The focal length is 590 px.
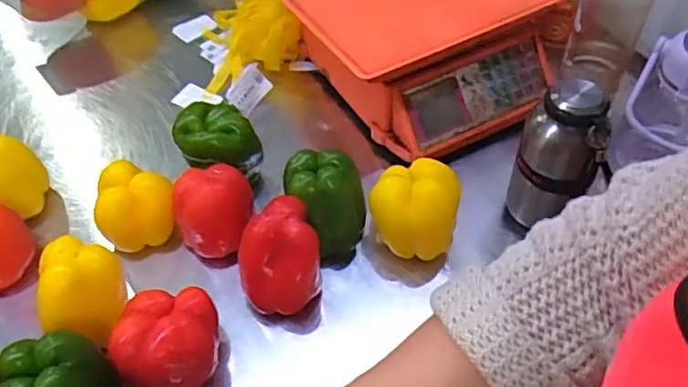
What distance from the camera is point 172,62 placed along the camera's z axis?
0.87 meters

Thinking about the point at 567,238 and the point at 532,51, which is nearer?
the point at 567,238

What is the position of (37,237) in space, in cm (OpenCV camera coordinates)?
(-35.0, 5.1, 67.1)

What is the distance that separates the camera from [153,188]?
60.5 cm

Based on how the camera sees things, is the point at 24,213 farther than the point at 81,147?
No

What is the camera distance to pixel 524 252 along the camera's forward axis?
335 millimetres

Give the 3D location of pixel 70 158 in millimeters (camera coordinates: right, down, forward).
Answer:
(-362, -46, 777)

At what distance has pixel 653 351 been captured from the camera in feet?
0.69

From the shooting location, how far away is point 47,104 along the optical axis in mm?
812

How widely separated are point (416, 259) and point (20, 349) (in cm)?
36.4

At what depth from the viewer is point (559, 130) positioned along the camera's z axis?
0.54 meters

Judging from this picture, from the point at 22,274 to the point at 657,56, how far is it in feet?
2.27

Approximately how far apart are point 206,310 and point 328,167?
17.5 cm

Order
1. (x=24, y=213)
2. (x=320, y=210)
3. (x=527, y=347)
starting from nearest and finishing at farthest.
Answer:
1. (x=527, y=347)
2. (x=320, y=210)
3. (x=24, y=213)

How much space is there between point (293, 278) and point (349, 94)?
30.7 centimetres

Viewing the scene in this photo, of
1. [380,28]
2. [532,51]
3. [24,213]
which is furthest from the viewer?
[380,28]

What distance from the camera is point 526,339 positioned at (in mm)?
309

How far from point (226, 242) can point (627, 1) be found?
0.52 m

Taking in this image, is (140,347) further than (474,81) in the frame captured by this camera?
No

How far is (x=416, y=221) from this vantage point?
578 millimetres

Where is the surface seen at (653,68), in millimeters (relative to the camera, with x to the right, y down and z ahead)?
(314, -126, 595)

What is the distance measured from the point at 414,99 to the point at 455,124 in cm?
6.6

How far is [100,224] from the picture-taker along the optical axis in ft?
2.02
